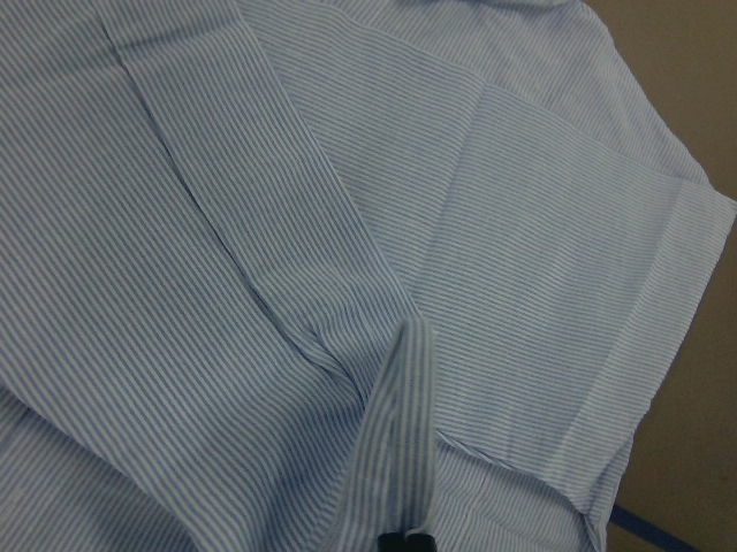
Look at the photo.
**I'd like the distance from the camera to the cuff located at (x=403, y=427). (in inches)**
around 6.9 in

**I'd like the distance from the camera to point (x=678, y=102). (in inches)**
around 13.6 in

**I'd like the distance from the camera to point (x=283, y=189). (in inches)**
around 9.7 in

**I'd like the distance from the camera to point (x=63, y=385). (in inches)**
around 8.2 in

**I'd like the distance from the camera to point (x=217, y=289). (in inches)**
around 9.1 in

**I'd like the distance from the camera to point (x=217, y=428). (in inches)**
around 8.9 in

